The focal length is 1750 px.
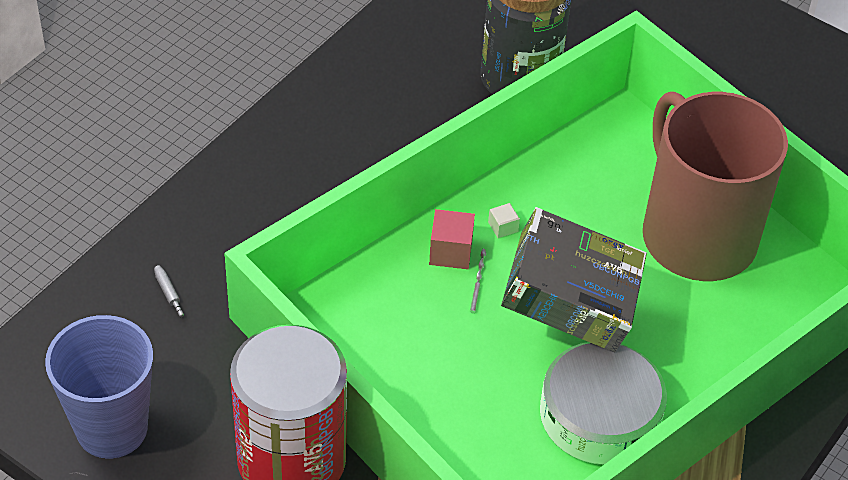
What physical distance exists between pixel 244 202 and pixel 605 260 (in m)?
0.292

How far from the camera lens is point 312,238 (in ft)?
4.117

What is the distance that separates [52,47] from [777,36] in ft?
5.000

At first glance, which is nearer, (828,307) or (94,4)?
(828,307)

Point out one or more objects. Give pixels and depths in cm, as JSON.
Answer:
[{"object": "block", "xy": [503, 220], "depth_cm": 131.1}, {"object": "mug", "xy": [701, 206], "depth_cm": 124.2}]

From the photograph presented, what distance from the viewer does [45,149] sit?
8.473 feet

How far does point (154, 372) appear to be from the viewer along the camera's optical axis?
1.235m

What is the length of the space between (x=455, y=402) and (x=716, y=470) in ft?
0.611

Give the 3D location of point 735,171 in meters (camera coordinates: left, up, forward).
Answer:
(-0.236, 0.052, 1.325)

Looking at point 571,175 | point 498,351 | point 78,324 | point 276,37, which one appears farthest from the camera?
point 276,37

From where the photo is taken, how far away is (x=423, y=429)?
1210mm

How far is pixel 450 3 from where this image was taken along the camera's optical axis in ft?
4.884

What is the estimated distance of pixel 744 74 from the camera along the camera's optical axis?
1.448 meters

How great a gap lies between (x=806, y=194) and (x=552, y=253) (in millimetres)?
225

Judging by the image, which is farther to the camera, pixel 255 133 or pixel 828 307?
pixel 255 133

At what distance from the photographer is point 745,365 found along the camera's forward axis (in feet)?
3.828

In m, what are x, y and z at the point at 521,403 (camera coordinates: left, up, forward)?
(-0.069, -0.115, 1.227)

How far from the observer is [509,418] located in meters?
1.219
